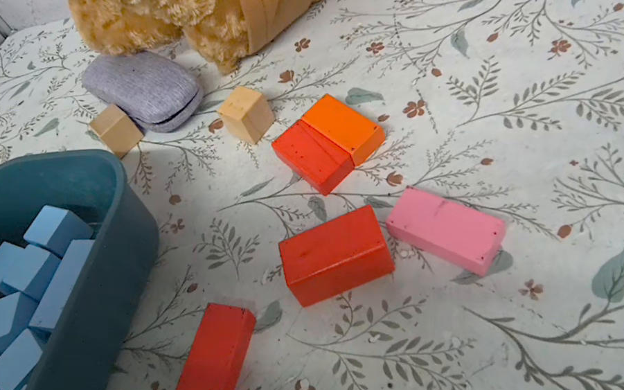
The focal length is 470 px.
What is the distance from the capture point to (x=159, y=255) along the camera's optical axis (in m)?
0.344

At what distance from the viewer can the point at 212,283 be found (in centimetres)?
31.5

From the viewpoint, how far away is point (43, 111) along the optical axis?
519mm

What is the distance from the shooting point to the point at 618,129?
0.931ft

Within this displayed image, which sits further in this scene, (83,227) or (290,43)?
(290,43)

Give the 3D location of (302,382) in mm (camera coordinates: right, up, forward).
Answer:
(-5, -96, 258)

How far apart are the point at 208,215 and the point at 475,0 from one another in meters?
0.276

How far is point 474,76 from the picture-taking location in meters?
0.343

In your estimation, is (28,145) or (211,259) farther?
(28,145)

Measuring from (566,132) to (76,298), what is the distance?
30.4 centimetres

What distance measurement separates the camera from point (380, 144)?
1.095 feet

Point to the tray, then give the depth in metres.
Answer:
[104, 282], 0.276 metres

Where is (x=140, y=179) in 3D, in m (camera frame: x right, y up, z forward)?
(-0.149, 0.013, 0.399)

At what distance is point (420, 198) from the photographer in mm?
282

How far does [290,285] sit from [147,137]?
24.1 cm

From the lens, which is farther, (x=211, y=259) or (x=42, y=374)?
(x=211, y=259)

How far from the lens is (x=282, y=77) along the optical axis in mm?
415

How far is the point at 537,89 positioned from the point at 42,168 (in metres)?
0.366
